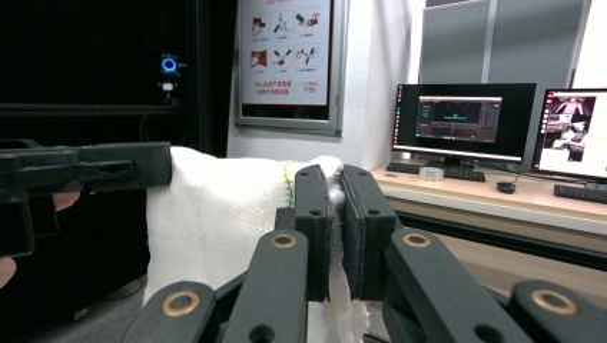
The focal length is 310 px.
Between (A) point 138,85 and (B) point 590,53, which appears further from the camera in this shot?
(B) point 590,53

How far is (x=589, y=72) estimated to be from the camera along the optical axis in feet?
4.780

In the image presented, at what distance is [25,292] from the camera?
1261 mm

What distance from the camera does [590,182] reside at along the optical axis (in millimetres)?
1293

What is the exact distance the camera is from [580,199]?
1133 mm

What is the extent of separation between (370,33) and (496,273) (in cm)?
108.0

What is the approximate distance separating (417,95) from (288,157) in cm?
74.0

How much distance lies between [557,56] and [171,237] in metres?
1.867

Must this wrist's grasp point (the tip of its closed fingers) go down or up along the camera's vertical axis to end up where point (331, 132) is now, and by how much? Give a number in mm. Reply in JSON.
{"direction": "up", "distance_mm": 184}

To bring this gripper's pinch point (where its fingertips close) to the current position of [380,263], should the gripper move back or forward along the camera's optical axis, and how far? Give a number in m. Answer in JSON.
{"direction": "back", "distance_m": 0.033}

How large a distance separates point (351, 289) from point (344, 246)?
0.014m

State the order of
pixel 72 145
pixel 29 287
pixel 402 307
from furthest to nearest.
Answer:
pixel 29 287 > pixel 72 145 > pixel 402 307

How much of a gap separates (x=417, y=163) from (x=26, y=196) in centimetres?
171.9

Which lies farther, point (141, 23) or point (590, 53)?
point (590, 53)

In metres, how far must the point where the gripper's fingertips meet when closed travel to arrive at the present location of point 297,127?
1.416

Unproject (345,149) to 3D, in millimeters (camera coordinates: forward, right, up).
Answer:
(1409, 194, 99)

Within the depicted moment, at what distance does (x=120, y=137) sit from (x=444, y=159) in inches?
62.48

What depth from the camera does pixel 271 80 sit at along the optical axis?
60.56 inches

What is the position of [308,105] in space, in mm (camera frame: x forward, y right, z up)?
(1453, 26, 309)

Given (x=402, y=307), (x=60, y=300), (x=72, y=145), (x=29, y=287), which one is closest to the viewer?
(x=402, y=307)

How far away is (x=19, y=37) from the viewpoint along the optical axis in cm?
99.9

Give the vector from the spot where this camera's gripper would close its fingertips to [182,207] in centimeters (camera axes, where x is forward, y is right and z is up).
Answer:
(6.7, -7.8, -1.5)

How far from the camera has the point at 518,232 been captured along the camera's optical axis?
1.101 metres

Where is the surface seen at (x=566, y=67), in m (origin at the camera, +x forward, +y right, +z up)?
(1.425, 1.215, 0.478)

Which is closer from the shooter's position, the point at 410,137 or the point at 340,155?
the point at 340,155

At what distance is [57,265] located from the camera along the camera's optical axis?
1.346 m

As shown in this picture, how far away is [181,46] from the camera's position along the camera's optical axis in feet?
4.758
